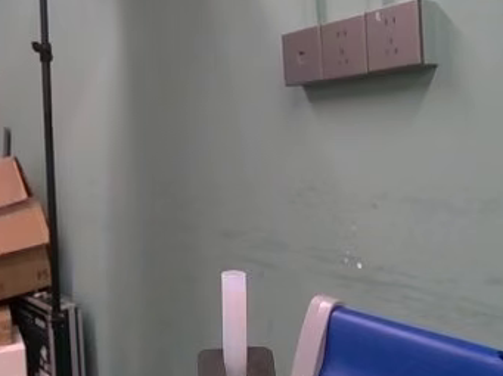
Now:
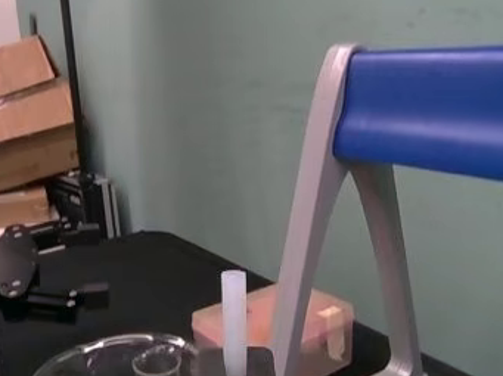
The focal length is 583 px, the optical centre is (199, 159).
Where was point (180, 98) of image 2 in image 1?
[153, 234]
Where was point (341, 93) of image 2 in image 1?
[323, 345]
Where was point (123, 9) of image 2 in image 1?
[100, 142]
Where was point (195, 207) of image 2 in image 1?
[163, 342]
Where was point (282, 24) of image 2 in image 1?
[255, 184]
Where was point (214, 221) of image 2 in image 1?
[183, 360]
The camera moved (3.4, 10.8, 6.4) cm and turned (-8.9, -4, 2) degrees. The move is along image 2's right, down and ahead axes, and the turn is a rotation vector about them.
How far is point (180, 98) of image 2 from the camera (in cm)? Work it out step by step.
Match in image 1: (153, 234)
Lens distortion: small
With the camera's turn undone = (153, 234) rotated by (8.9, 4, -2) degrees = (195, 144)
Disparity in y = 144 - 98 = 46 px
Pixels from centre = 144 - 159 = -15 px
Depth = (focal length * move down - pixels from centre * move ahead) / disparity = (583 * 10.8 - (-15) * 6.4) / 46 = (6296.4 - (-96)) / 46 = 6392.4 / 46 = 139.0 cm
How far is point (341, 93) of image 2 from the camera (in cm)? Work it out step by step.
Match in image 1: (323, 345)
Lens distortion: small
With the camera's turn undone = (323, 345) rotated by (8.9, 4, -2) degrees = (366, 247)
Disparity in y = 247 - 93 = 154 px
Pixels from centre = 247 - 159 = 88 px
Depth = (focal length * move down - pixels from centre * move ahead) / disparity = (583 * 10.8 - 88 * 6.4) / 154 = (6296.4 - 563.2) / 154 = 5733.2 / 154 = 37.2 cm
